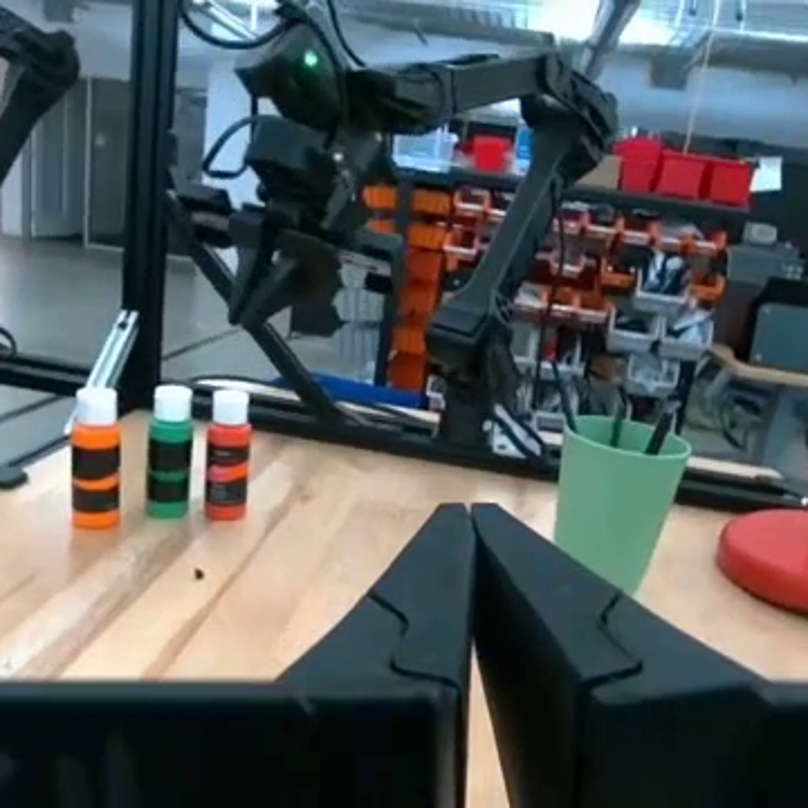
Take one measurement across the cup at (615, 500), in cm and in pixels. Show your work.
Actual span ≈ 7.4 cm
Opposite edges: (560, 482), (666, 518)
Apparent span = √((666 − 560)² + (518 − 482)²) = 112 px
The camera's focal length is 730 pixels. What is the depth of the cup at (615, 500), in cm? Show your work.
Depth = focal length × actual span ÷ apparent span = 730 × 7.4 ÷ 112 = 48.2 cm
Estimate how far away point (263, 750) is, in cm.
3.6
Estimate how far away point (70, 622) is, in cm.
42.4
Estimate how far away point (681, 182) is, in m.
2.071
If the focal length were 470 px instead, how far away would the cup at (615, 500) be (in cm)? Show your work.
Depth = focal length × actual span ÷ apparent span = 470 × 7.4 ÷ 112 = 31.1 cm
